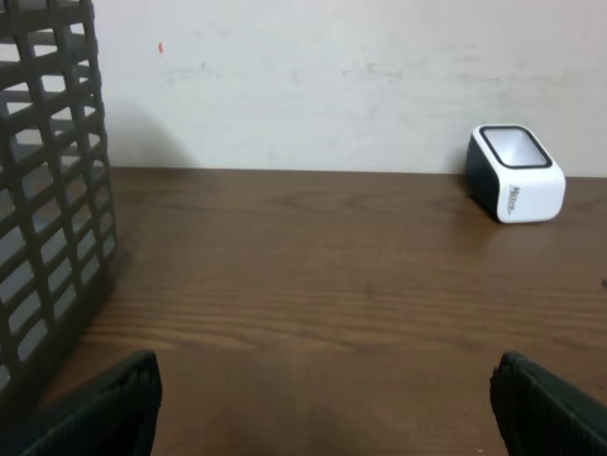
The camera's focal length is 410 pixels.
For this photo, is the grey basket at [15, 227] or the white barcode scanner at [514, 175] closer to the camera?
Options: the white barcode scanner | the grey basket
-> the grey basket
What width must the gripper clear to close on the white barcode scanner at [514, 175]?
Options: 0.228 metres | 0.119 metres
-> 0.119 metres
